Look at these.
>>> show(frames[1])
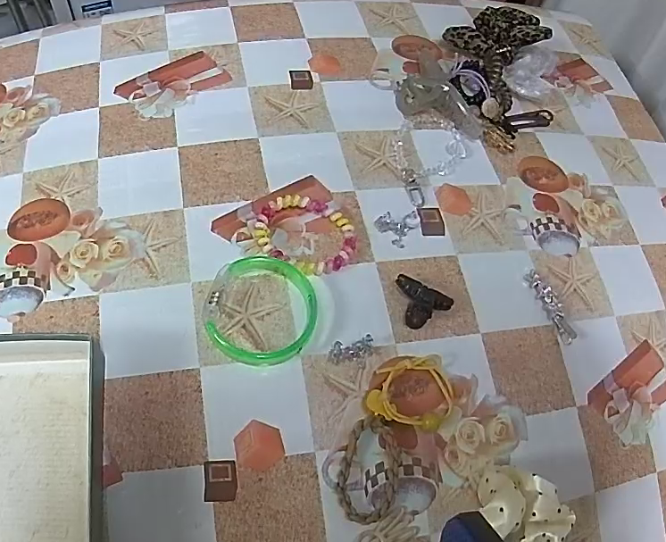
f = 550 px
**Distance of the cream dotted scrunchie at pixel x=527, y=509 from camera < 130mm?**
No.

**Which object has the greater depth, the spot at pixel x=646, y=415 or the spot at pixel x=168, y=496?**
spot at pixel x=646, y=415

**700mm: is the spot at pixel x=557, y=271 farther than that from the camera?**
No.

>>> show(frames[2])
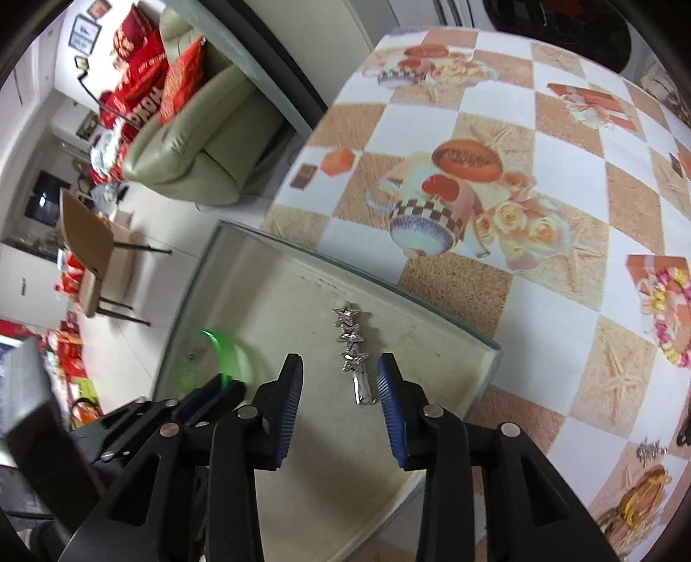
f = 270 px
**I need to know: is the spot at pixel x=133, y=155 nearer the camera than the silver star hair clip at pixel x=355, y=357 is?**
No.

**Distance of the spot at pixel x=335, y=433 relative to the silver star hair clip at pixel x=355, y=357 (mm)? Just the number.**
52

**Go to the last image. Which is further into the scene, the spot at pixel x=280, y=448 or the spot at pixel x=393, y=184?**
spot at pixel x=393, y=184

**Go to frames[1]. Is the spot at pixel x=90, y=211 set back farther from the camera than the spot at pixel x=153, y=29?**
No.

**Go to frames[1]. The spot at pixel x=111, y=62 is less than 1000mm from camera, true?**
Yes.

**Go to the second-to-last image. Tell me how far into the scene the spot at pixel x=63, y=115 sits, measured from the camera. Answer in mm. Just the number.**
438

